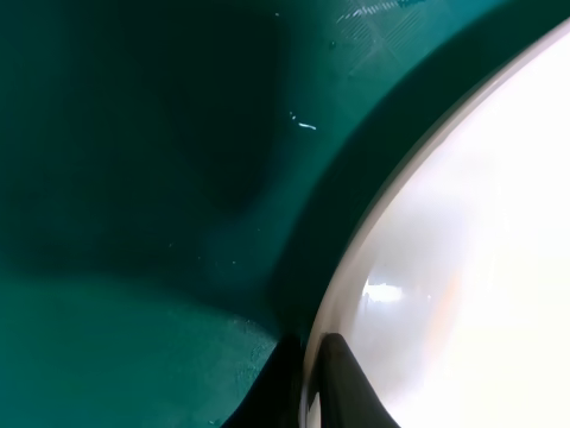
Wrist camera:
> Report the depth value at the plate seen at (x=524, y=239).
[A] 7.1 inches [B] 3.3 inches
[B]
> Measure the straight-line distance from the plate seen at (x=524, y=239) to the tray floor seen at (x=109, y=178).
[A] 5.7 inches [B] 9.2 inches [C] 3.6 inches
[C]
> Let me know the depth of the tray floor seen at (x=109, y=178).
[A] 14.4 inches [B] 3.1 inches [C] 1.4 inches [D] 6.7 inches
[B]
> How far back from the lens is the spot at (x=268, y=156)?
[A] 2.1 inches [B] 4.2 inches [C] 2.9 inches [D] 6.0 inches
[C]
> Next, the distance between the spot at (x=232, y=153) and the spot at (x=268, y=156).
0.3 inches
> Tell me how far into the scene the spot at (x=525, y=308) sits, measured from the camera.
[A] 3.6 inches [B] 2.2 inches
[A]
